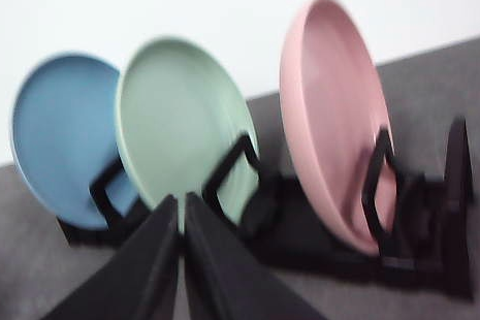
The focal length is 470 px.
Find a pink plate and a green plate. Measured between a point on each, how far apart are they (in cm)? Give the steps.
Pink plate: at (331, 94), depth ≈ 41.1 cm
Green plate: at (183, 114), depth ≈ 48.3 cm
Difference in the image plane ≈ 13.2 cm
Depth difference = 48.3 - 41.1 = 7.2 cm
Total distance = √(difference in the image plane² + depth difference²) = √(13.2² + 7.2²) = 15.0 cm
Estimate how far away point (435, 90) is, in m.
0.605
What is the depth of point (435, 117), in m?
0.547
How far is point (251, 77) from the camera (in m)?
0.762
